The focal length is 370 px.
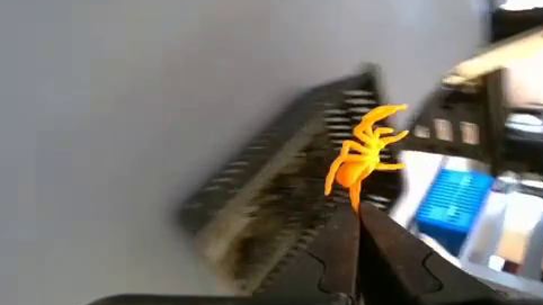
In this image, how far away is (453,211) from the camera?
246.2cm

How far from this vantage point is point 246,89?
0.231 metres

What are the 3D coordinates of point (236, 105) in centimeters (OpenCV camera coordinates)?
(-2.1, -2.9, 22.8)

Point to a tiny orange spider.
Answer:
(365,158)

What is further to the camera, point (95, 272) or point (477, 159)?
point (477, 159)

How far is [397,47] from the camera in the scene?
0.345 meters

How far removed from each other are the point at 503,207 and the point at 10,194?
10.180 ft

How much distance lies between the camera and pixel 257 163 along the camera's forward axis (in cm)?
20.2

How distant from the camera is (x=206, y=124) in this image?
21.6 cm

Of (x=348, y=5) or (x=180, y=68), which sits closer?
(x=180, y=68)

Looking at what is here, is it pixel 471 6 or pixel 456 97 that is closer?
pixel 471 6

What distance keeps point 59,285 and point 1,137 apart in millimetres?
71

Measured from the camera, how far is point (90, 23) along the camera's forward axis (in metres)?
0.169

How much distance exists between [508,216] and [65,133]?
3075mm

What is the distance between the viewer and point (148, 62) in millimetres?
189

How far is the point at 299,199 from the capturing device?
275mm

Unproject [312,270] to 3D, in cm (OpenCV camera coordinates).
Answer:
(0.7, 2.1, 6.4)

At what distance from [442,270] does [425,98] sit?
1.258 feet
